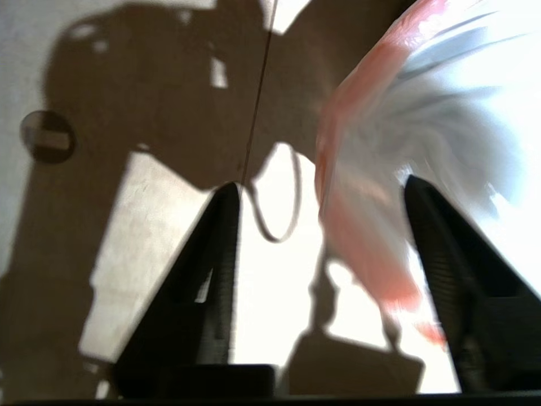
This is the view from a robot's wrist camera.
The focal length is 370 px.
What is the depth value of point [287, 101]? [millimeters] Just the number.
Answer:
402
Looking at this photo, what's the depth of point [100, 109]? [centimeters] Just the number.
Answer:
41.4
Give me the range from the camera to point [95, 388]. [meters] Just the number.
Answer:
0.530
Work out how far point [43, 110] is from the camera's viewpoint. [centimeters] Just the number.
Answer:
41.7
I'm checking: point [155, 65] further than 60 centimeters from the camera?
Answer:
no
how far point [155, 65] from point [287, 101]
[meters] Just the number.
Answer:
0.144
